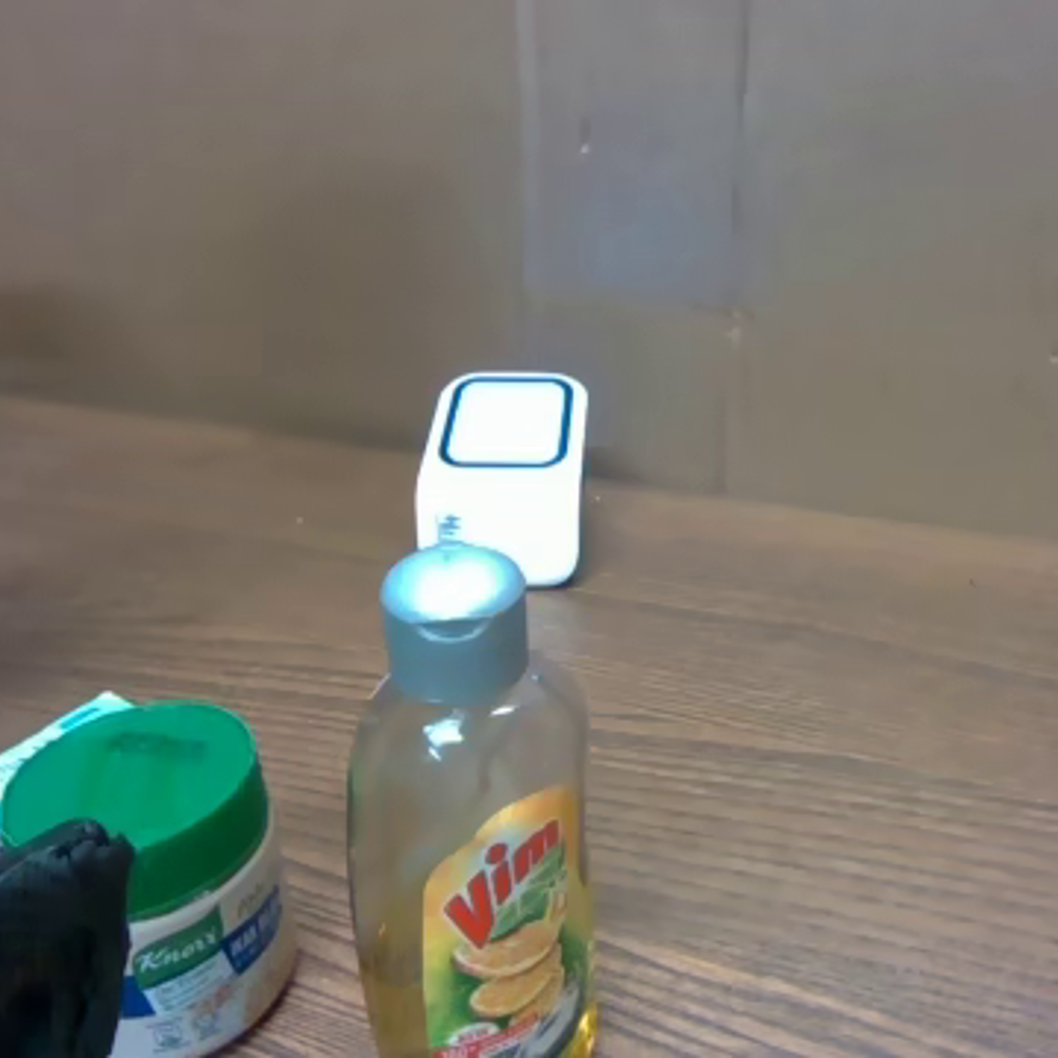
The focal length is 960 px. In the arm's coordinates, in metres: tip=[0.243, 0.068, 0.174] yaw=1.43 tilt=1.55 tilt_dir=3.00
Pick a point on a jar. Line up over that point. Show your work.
Jar: pixel (151, 774)
Going straight down, the gripper lands: below the picture
Offset right in the picture ~ -0.132 m
Offset up in the picture ~ 0.136 m
Picture right, in the arm's axes = (cos(yaw), sin(yaw)) = (cos(1.43), sin(1.43)) = (0.140, 0.990)
Picture up, in the arm's axes = (-sin(yaw), cos(yaw)) = (-0.990, 0.140)
Move = offset right * picture right + offset up * picture up = -0.132 * (0.140, 0.990) + 0.136 * (-0.990, 0.140) = (-0.153, -0.112) m
Target = tip + move = (0.243, 0.068) + (-0.153, -0.112) = (0.090, -0.044) m
Length of the move = sqrt((-0.153)**2 + (-0.112)**2) = 0.190 m
Lined up before the move (within 0.02 m)? 0.190 >= 0.02, so no
